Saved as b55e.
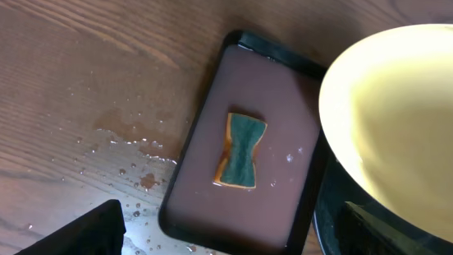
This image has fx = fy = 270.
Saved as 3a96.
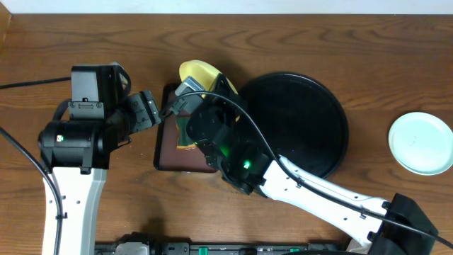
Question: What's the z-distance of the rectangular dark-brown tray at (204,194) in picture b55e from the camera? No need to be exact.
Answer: 356mm.

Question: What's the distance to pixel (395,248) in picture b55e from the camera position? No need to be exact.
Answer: 64mm.

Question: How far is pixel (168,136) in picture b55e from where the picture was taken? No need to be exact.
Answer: 356mm.

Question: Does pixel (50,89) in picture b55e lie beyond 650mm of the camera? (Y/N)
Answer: N.

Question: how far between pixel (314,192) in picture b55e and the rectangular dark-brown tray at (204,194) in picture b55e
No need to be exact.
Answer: 156mm.

